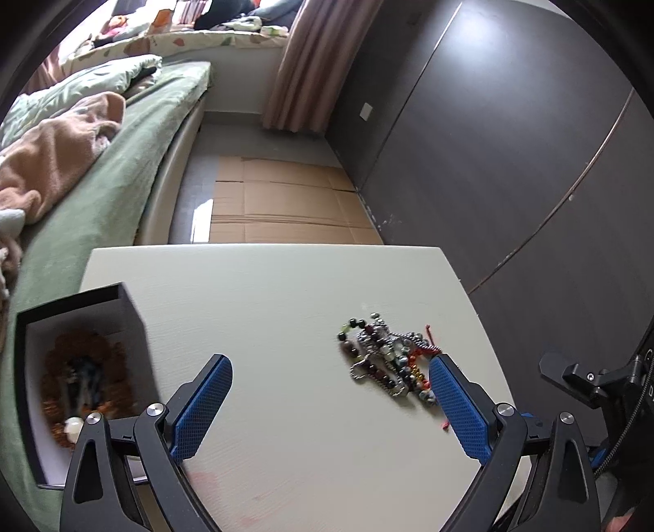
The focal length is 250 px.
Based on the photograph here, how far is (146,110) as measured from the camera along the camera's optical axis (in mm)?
358

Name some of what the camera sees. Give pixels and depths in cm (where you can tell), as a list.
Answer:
- dark wardrobe wall (511, 143): 46.5 cm
- white table (266, 295): 21.5 cm
- black jewelry box (82, 368)

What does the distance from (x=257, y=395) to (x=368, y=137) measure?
4.084ft

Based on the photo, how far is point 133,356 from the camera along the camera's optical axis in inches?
4.10

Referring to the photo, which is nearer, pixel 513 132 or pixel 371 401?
pixel 371 401

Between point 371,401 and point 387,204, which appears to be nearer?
point 371,401

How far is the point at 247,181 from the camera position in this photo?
3.321 feet

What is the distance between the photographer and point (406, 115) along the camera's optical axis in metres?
0.822

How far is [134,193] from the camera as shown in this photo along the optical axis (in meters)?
0.295

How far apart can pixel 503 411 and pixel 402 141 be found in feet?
3.435

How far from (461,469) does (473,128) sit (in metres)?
0.828

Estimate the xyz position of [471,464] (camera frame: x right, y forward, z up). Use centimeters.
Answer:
(14.1, 17.2, -17.7)

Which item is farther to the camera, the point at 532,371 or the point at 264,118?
the point at 264,118

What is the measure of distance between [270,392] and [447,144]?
0.858 m

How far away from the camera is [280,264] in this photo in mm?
239

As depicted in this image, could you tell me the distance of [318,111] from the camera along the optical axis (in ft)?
4.242

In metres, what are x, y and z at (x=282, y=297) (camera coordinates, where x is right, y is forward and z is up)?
(-0.041, 0.220, -0.011)

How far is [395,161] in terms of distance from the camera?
3.028ft
